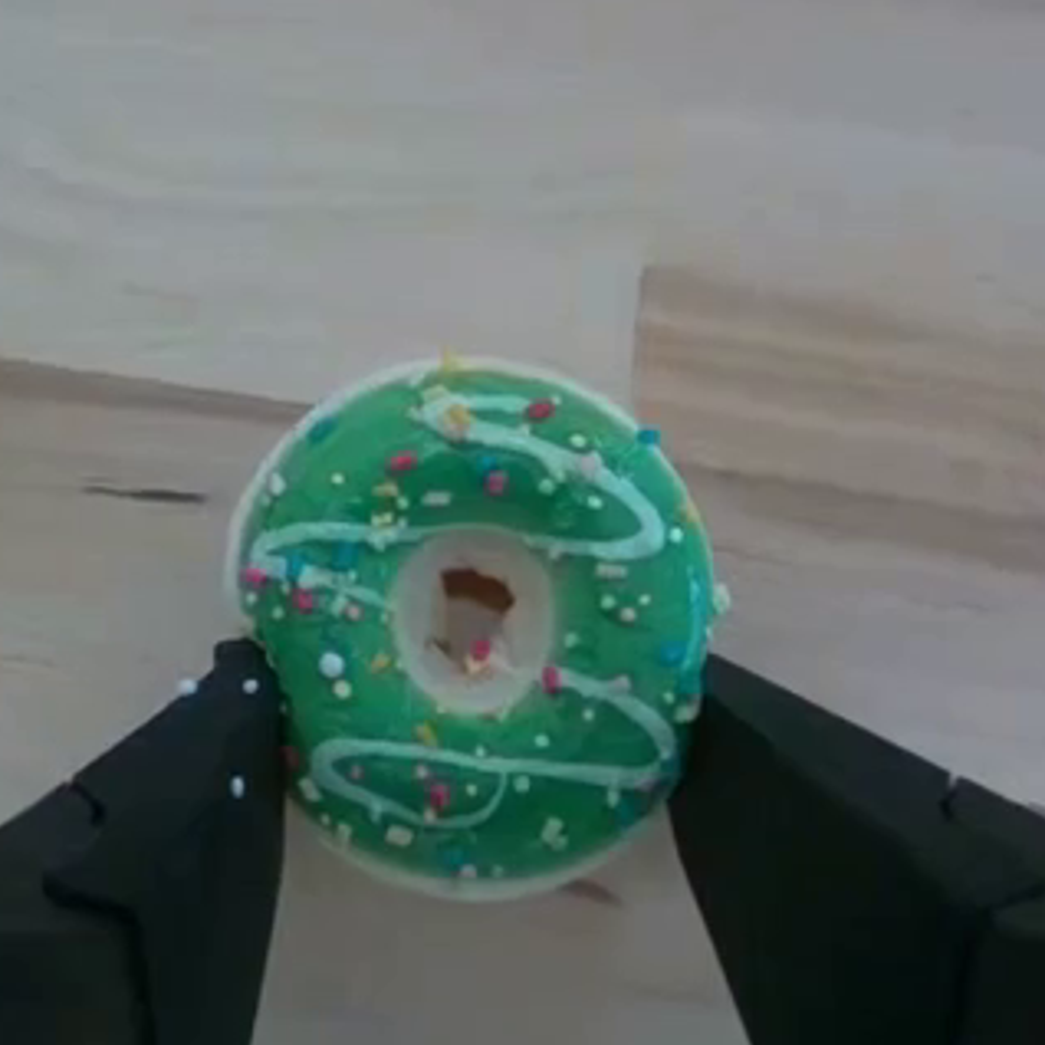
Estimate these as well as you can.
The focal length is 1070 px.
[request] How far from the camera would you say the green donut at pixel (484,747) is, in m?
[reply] 0.092 m
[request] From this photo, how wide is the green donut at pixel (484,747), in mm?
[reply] 39 mm
